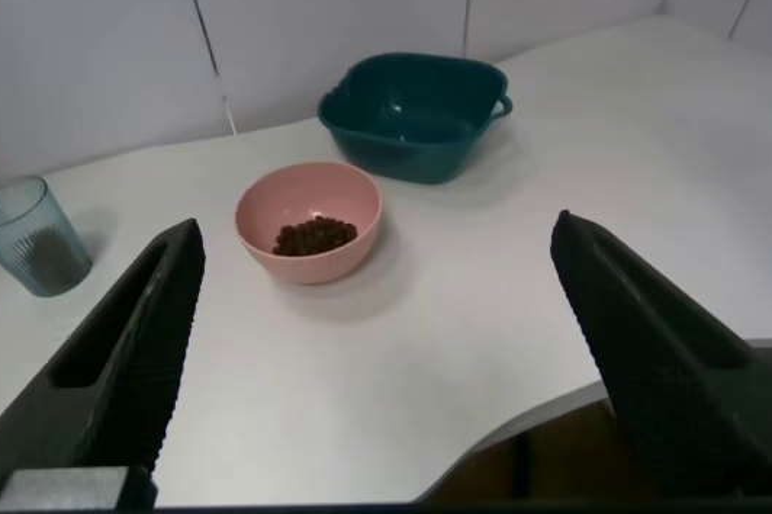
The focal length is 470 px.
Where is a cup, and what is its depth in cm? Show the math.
Pixel: (26, 240)
Edge pixels: (1, 264), (60, 206)
Span in pixels = sqrt((60 - 1)^2 + (264 - 206)^2) = 83 px
Actual span ≈ 7.8 cm
Distance = focal length * actual span / span in pixels = 470 * 7.8 / 83 = 44.2 cm
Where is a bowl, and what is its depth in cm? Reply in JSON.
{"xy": [266, 206], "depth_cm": 50.1}
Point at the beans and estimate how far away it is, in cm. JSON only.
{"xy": [314, 234], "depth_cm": 48.9}
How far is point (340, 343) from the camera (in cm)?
42.4
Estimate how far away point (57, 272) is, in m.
0.486
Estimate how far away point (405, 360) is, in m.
0.405
